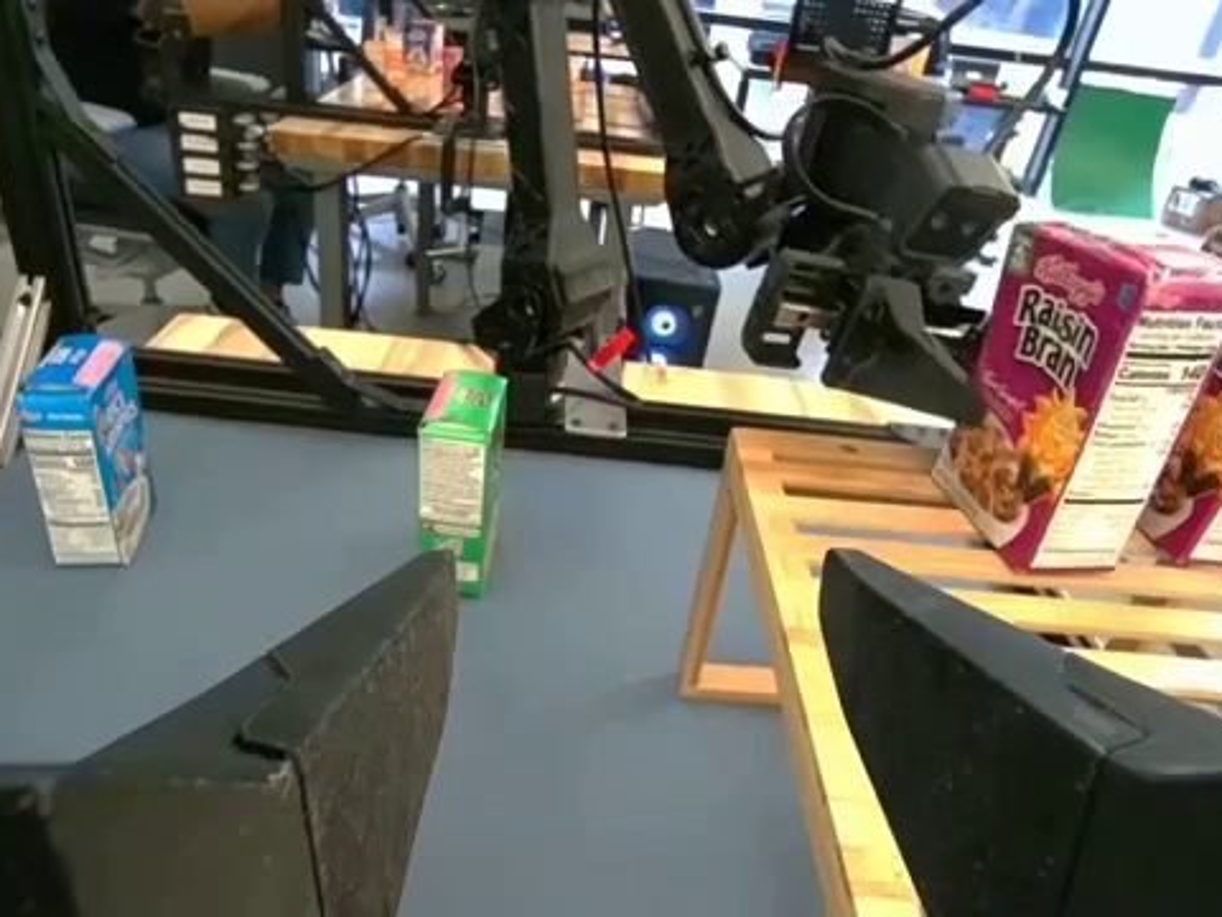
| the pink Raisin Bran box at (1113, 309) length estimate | 12.0 centimeters |
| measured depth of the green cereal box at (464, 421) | 45.7 centimeters |
